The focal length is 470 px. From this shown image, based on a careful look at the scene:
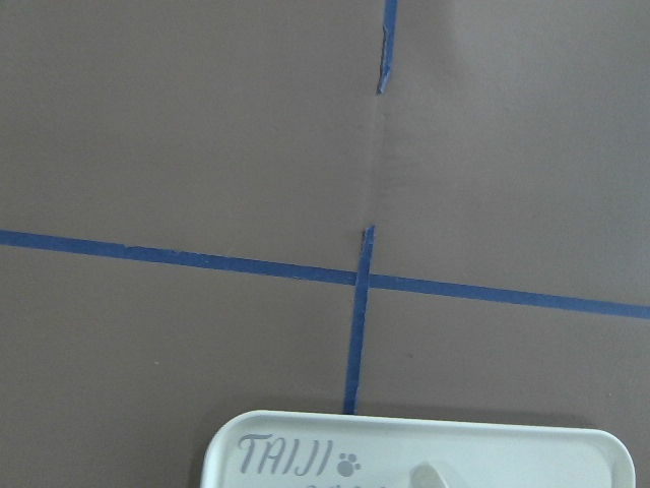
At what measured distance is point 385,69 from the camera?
37.0 centimetres

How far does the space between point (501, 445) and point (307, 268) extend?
0.626ft

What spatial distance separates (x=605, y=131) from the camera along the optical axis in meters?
0.40

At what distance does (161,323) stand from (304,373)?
103 mm

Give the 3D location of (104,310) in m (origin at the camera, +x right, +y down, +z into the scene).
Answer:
(-0.148, 0.043, 0.315)

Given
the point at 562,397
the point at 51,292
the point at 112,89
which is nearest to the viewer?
the point at 51,292

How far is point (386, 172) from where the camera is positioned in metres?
0.36

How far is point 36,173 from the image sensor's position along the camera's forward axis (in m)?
0.32

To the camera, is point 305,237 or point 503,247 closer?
point 305,237

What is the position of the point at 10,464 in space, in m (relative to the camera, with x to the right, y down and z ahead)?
(-0.198, 0.136, 0.294)

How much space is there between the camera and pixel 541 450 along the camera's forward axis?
0.35 m

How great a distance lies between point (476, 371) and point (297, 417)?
13.7 centimetres

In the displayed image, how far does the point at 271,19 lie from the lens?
0.36 metres

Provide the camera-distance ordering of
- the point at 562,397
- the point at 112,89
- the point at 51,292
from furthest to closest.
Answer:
the point at 562,397
the point at 112,89
the point at 51,292

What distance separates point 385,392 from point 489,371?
8.1 centimetres

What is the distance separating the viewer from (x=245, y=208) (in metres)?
0.34

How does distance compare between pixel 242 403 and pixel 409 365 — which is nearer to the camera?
pixel 242 403

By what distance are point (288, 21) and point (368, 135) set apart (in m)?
0.11

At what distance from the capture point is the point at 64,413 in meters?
0.30

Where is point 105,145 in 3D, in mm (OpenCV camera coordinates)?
(-154, -71, 330)

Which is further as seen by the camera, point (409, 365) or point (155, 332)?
point (409, 365)

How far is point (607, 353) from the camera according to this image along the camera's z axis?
37.0 cm

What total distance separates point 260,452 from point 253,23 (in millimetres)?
310
